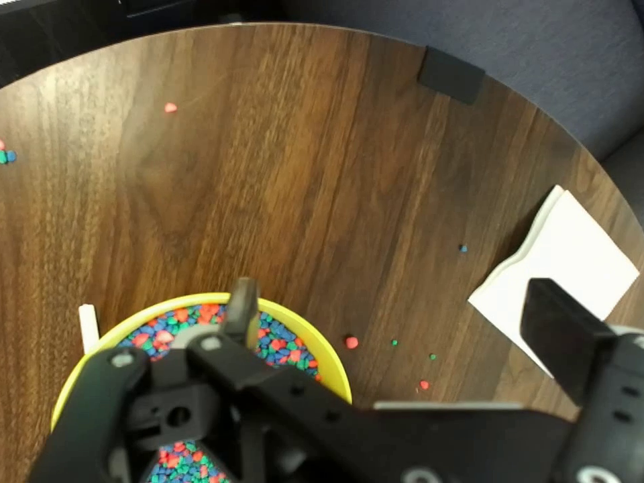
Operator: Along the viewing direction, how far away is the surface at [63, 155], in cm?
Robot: 29.6 centimetres.
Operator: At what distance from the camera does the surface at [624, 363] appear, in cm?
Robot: 10.8 centimetres.
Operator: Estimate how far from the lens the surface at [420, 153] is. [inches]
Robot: 14.5 inches.
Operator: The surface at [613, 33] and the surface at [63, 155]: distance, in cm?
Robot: 87.6 centimetres.
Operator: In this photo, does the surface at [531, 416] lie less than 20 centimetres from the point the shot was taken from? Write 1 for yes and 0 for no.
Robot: 1
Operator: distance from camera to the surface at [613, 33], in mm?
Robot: 830 millimetres.
